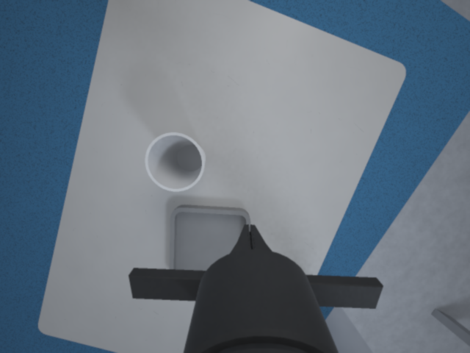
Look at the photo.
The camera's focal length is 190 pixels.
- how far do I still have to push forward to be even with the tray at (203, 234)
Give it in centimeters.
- about 14.3 centimeters
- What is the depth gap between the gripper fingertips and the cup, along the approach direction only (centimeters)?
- about 15.0 centimeters
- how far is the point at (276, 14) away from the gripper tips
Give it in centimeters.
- about 30.4 centimeters
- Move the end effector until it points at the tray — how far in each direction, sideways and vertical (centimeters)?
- left by 6.6 centimeters / down by 10.3 centimeters
